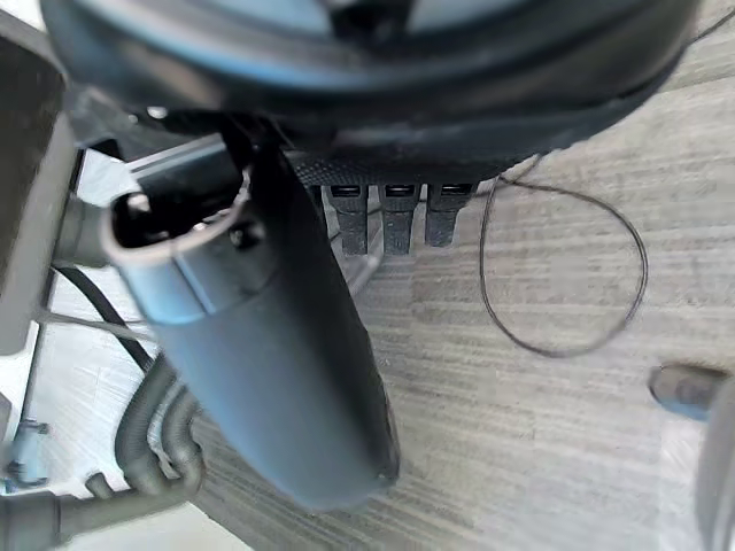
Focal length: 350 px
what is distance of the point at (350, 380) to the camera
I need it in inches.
2.5 inches.

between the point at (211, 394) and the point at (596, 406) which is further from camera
The point at (596, 406).

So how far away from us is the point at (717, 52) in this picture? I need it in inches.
19.7 inches.

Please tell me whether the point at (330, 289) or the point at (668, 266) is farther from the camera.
The point at (668, 266).

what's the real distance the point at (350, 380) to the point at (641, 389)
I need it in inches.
23.7 inches.

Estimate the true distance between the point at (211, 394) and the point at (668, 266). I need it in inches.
25.2 inches.

